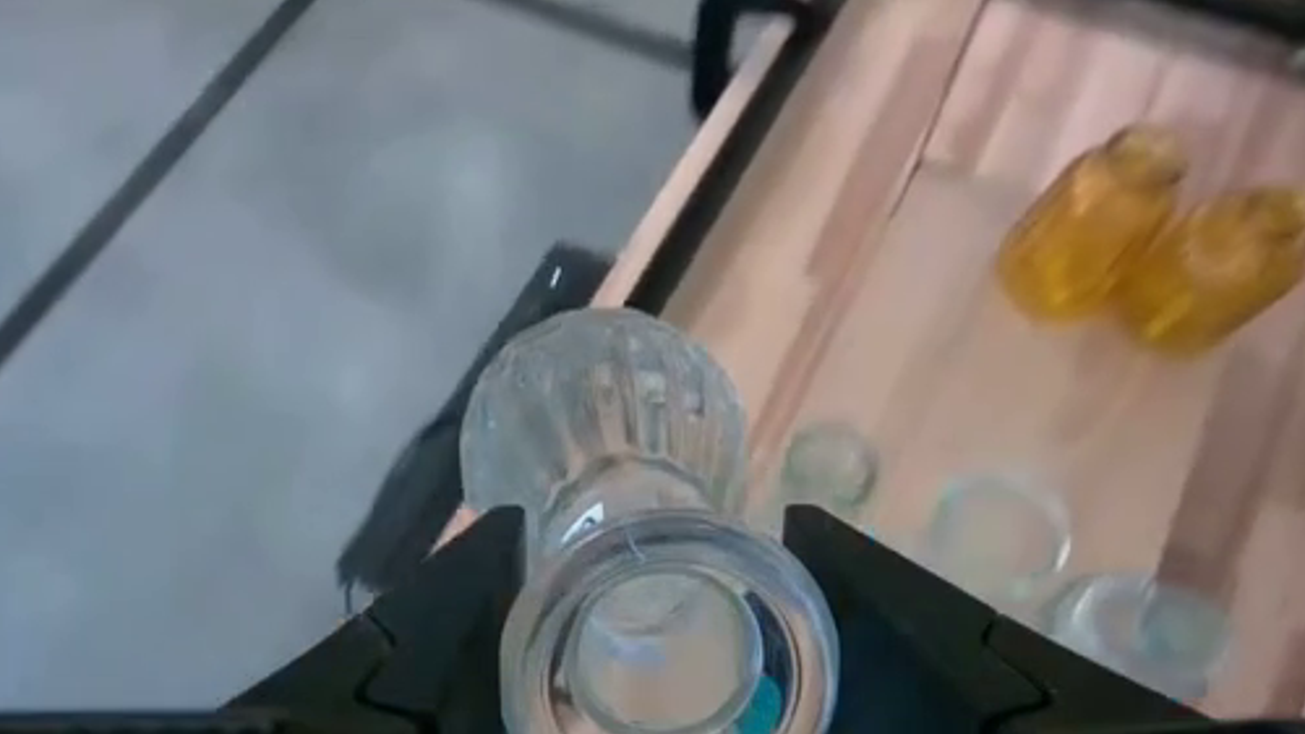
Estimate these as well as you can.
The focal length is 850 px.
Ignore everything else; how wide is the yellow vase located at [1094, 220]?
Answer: 2.1 in.
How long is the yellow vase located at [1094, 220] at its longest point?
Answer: 4.5 in.
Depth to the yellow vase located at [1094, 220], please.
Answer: 16.4 in.
